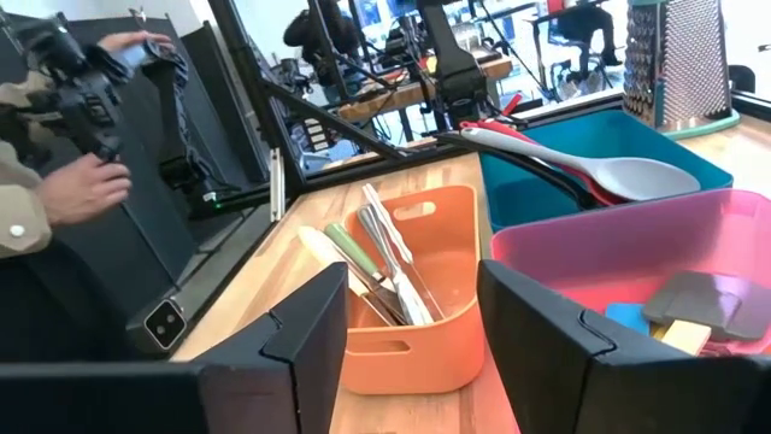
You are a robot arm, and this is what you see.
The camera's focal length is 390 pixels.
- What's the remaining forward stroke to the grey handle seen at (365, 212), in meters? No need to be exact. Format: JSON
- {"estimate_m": 0.30}
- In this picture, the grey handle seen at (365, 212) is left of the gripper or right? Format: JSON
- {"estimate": "left"}
